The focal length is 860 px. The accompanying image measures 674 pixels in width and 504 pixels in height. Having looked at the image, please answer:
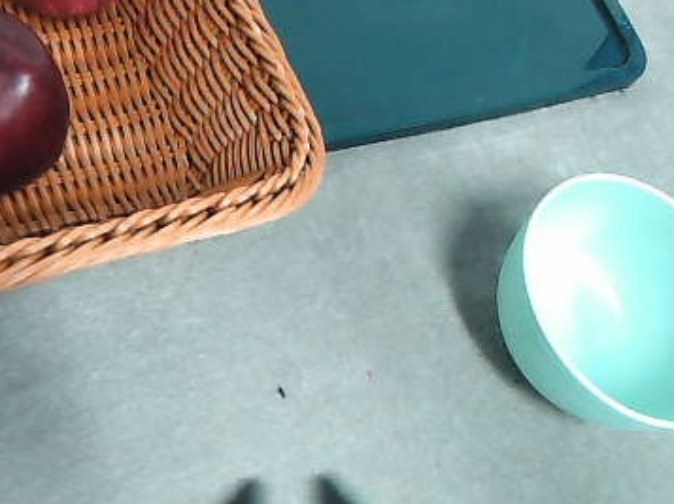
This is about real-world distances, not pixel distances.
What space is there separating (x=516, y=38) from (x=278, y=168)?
22.6 cm

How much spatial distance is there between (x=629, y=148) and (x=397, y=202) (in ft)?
0.543

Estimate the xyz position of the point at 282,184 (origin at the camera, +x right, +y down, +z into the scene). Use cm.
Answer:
(-2.1, -2.6, 32.5)

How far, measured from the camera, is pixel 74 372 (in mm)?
325

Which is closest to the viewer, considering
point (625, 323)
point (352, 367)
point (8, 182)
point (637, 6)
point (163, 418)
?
point (8, 182)

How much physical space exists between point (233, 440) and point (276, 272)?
80 mm

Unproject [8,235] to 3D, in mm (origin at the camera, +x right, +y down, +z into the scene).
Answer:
(-128, -7, 330)

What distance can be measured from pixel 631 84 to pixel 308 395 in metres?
0.298

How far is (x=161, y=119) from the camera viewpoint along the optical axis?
1.256 ft

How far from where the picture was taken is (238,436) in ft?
1.118

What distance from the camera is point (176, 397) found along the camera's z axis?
338 millimetres

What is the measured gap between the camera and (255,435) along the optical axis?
13.54 inches

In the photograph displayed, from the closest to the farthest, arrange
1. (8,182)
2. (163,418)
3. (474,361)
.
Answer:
(8,182) → (163,418) → (474,361)

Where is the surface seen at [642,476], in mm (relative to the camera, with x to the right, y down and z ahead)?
(145, 107, 413)

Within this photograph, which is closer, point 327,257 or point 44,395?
point 44,395

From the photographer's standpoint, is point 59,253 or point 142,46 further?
point 142,46

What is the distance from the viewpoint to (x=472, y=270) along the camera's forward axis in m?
0.427

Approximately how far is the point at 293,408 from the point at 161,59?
0.541ft

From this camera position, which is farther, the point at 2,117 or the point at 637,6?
the point at 637,6

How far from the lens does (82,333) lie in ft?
1.094

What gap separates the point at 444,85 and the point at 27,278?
0.265 meters

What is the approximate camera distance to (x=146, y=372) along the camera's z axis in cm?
33.7

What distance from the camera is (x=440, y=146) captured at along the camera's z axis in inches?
17.84
